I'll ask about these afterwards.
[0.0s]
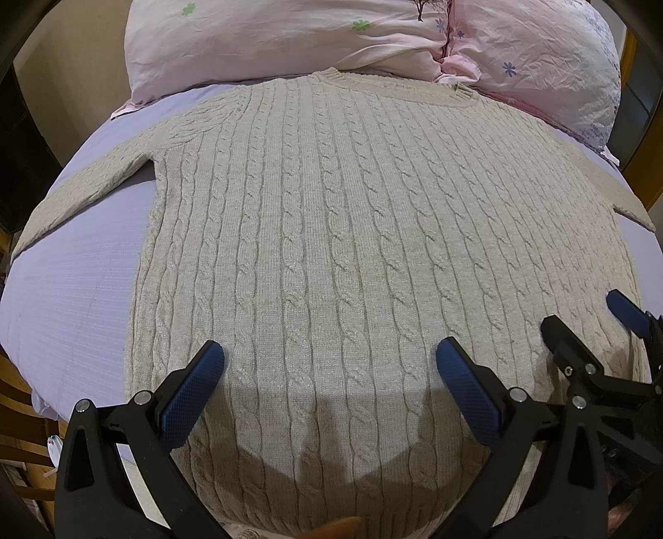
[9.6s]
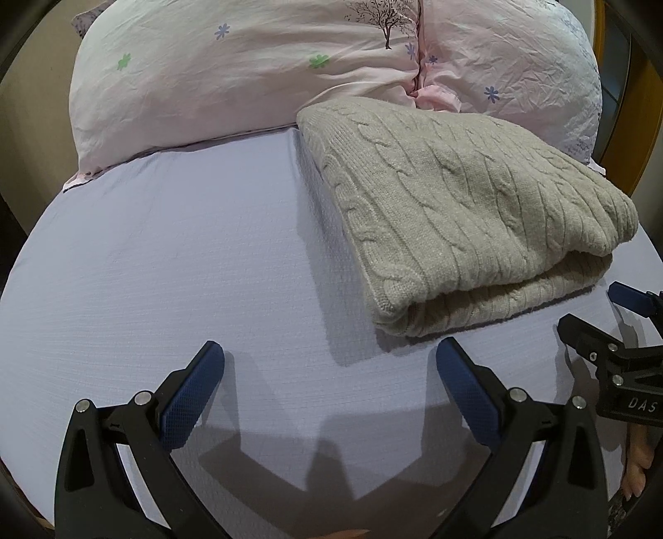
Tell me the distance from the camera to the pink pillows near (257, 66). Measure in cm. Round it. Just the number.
20
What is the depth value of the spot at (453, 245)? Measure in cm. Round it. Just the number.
9
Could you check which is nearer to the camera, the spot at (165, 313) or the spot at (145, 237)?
spot at (165, 313)
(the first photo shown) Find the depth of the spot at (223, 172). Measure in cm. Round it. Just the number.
17
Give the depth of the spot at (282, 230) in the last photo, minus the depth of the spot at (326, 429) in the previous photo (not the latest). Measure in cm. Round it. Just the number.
6
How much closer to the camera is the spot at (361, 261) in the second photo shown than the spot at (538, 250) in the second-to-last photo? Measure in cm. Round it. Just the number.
4
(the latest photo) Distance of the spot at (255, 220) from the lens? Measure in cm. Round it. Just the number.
17
